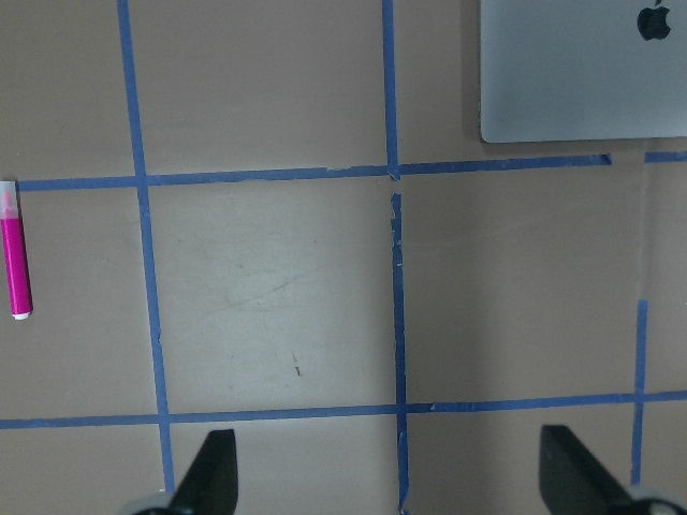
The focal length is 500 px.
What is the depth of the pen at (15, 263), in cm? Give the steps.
True span ≈ 13.2 cm
Endpoints: (5, 182), (22, 319)
Apparent span = √((22 - 5)² + (319 - 182)²) = 138 px
Distance = focal length · true span / apparent span = 500 · 13.2 / 138 = 47.8 cm
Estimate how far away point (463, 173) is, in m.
0.472
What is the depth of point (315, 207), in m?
0.477
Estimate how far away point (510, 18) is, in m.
0.445
